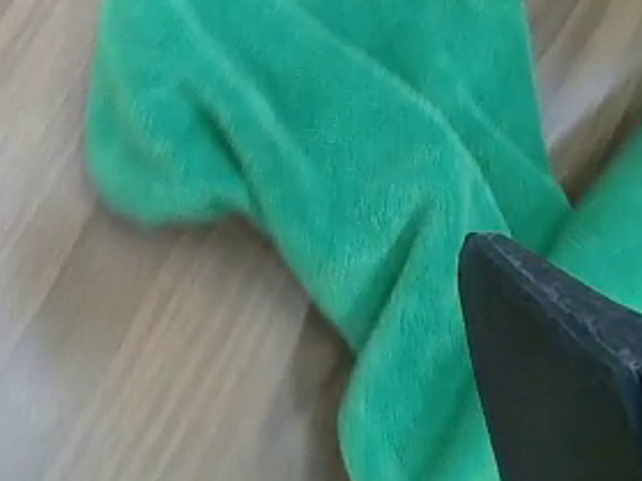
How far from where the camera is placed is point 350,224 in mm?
262

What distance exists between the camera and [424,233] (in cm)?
26.1

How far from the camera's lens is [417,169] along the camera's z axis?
262mm

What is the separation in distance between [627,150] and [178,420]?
0.16 meters

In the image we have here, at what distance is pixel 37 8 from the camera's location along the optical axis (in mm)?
266

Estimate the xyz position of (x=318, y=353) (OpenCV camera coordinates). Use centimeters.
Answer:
(-0.1, 3.4, 28.5)

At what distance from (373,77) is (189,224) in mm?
72

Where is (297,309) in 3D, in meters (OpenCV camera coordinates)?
(-0.008, 0.021, 0.283)

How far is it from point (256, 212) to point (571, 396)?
6.77 inches

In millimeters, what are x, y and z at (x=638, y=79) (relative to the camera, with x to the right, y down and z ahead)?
(105, -54, 302)

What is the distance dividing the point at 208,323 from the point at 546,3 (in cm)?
15.1

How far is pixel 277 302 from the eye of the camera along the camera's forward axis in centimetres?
28.2

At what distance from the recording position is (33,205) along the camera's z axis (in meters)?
0.27

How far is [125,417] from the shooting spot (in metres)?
0.27

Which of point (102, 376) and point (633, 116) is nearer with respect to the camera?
point (102, 376)

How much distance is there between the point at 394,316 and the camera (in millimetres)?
260

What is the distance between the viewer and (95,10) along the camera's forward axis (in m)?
0.27

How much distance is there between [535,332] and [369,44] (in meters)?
0.18

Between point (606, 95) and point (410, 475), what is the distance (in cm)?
13.8

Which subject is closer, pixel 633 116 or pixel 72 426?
pixel 72 426
